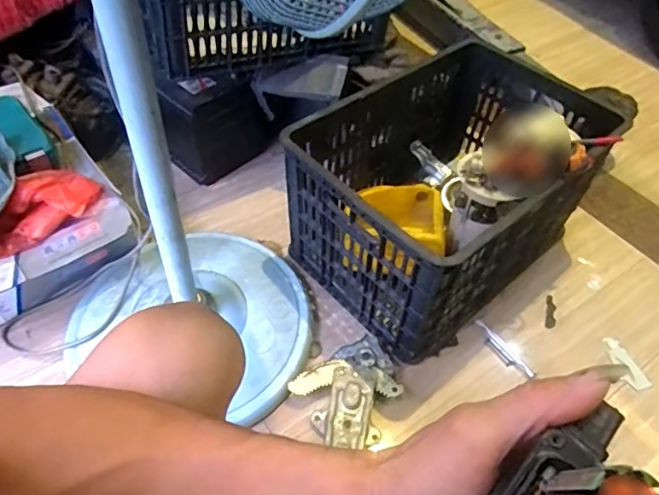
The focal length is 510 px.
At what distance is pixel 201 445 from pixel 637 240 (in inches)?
40.49

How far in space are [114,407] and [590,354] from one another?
78.9cm

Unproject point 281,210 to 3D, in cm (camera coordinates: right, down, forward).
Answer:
(-9.8, -7.5, 103.8)

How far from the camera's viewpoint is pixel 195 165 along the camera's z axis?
3.366 feet

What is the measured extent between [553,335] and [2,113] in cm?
101.5

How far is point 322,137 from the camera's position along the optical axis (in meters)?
0.832

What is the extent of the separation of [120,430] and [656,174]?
123.5 centimetres

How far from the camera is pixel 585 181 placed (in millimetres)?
850

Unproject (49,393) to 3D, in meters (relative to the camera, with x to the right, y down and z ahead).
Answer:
(-0.156, 0.082, 0.285)

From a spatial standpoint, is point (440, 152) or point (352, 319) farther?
point (440, 152)

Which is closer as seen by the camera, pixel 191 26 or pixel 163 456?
pixel 163 456

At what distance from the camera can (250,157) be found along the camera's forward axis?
1129mm

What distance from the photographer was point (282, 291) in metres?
0.874

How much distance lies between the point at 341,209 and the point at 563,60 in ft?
3.431

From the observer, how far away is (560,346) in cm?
85.9

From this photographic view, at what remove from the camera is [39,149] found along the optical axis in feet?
2.737

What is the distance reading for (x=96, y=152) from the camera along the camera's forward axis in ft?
3.569

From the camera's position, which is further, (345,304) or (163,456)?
(345,304)

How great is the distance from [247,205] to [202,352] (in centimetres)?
73.0

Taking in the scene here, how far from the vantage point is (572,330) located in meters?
0.880

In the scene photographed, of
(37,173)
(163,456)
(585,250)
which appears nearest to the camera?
(163,456)

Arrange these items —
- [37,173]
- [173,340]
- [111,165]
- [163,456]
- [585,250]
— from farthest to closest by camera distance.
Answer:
[111,165]
[585,250]
[37,173]
[173,340]
[163,456]

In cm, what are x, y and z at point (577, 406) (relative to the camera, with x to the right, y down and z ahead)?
(10.3, 6.6, 21.3)
